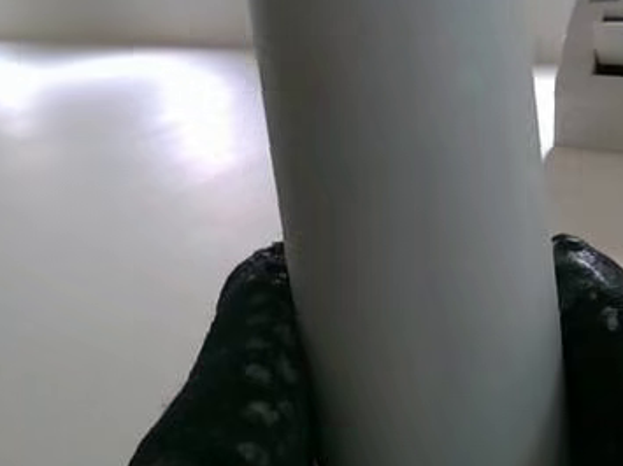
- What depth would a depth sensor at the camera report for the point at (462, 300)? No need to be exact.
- 7 centimeters
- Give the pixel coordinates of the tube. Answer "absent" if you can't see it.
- (413, 162)
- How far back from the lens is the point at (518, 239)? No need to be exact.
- 7 centimeters
